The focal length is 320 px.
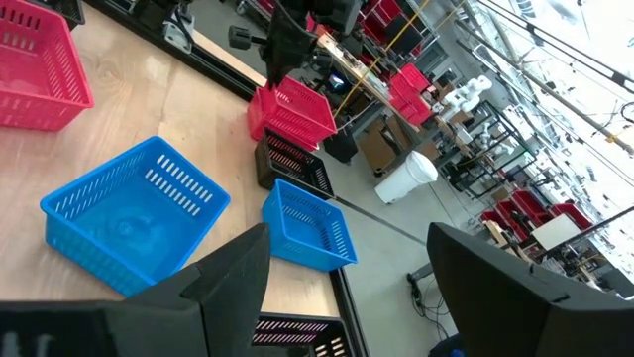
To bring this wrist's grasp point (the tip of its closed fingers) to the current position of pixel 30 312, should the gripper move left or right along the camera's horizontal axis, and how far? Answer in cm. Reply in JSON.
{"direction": "left", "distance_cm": 4.2}

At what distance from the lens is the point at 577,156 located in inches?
156.99

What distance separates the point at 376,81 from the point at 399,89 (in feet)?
0.71

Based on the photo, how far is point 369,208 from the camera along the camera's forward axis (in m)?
3.01

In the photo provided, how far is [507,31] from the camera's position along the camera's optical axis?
14.678 feet

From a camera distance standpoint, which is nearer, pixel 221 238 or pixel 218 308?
pixel 218 308

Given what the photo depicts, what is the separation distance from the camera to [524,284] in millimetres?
64

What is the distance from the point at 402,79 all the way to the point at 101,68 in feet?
9.09

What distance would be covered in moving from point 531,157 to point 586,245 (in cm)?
179.0

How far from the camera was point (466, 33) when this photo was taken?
4.80 metres

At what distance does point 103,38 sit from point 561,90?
512.6 cm

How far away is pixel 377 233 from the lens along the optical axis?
9.207 ft

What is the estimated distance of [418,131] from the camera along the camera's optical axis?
320.2 centimetres

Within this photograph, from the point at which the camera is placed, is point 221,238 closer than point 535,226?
Yes

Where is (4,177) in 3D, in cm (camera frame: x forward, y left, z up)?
(27.7, 27.5, 0.3)

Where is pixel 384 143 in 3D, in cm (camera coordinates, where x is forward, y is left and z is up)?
(383.5, -77.5, 43.9)

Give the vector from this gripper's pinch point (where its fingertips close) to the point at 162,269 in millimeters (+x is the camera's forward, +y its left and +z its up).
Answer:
(216, 171, -72)

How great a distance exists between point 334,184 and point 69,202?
8.312ft

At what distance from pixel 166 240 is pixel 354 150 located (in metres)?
2.89

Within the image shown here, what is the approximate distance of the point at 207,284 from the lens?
6.3cm

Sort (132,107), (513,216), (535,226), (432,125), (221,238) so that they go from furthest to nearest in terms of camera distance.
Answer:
(432,125) → (513,216) → (535,226) → (132,107) → (221,238)

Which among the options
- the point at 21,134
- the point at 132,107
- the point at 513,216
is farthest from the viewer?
the point at 513,216

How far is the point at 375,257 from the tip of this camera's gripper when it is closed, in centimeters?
250.7

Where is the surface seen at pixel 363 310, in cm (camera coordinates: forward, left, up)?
(193.4, -26.0, -79.0)

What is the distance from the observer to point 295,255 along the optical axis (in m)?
0.46

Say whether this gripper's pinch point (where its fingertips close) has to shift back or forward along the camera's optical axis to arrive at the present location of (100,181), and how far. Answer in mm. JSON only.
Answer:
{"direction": "forward", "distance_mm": 186}

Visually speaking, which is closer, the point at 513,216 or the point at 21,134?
the point at 21,134
